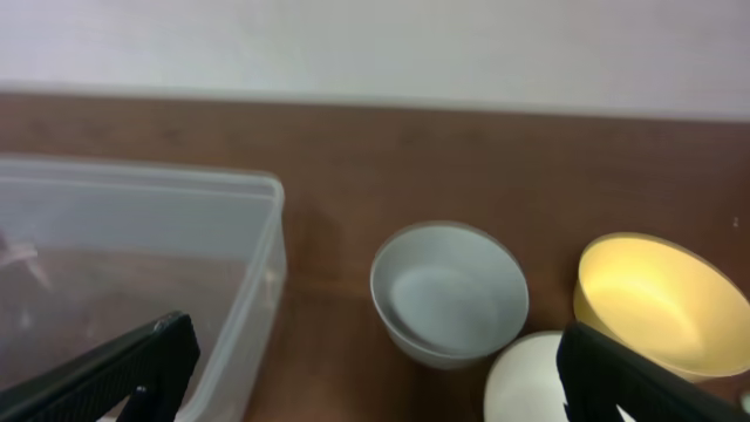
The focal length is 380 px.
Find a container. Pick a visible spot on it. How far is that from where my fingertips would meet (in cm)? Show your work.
Where the fingertips would meet: pixel (370, 349), depth ≈ 9.5 cm
Container: pixel (447, 276), depth ≈ 34.8 cm
Ahead = object depth - fingertip depth = 34.8 - 9.5 = 25.3 cm
Right of the fingertips ≈ 6.9 cm
Down from the fingertips ≈ 2.6 cm
Distance = sqrt(ahead^2 + right^2 + down^2) = sqrt(25.3^2 + 6.9^2 + 2.6^2) = 26.4 cm
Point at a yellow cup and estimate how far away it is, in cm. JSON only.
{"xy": [658, 299], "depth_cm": 32.8}
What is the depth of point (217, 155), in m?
0.478
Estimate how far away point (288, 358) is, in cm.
29.6
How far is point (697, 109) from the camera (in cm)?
52.9
